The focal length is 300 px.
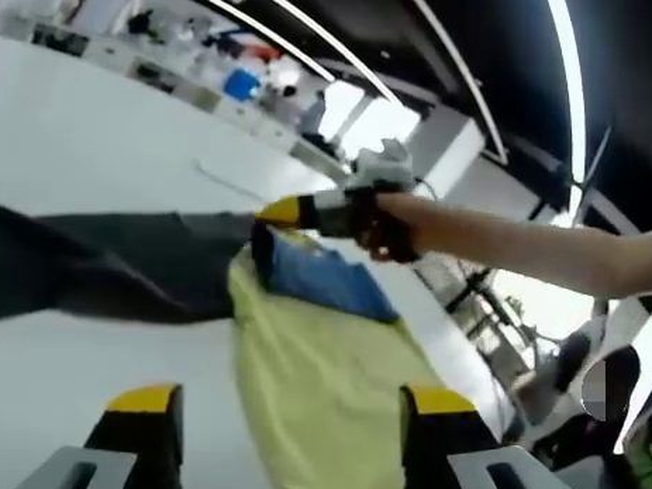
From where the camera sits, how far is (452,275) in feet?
7.42

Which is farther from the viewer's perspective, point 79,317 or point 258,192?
point 258,192

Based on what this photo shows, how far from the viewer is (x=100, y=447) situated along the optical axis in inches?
1.96

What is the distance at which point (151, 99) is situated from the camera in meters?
0.65

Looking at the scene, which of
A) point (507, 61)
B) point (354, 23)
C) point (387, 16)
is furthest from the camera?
point (354, 23)

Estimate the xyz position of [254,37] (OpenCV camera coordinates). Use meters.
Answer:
(-1.289, -4.213, 4.877)

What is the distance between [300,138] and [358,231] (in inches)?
97.58

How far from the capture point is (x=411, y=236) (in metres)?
0.33

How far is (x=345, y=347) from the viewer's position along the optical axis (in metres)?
0.32

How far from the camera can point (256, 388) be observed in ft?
0.64

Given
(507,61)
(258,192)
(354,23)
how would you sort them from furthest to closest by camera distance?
(354,23) > (507,61) > (258,192)

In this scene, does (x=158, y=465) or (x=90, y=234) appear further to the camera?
(x=90, y=234)

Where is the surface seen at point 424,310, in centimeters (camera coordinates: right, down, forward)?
(24.0, 15.4, 68.2)

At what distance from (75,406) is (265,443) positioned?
121 mm

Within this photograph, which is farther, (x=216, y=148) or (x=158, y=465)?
(x=216, y=148)

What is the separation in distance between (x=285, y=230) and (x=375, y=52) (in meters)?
4.84

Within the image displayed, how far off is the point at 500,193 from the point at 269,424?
511.7 centimetres

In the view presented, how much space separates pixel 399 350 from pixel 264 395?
0.27 meters

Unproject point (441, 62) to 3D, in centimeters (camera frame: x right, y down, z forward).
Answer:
(157.2, -236.6, 319.1)

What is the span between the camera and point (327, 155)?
2842mm

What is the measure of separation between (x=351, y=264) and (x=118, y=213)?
40.3cm

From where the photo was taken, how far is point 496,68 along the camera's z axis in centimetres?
250.6

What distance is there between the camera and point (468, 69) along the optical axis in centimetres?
283.7
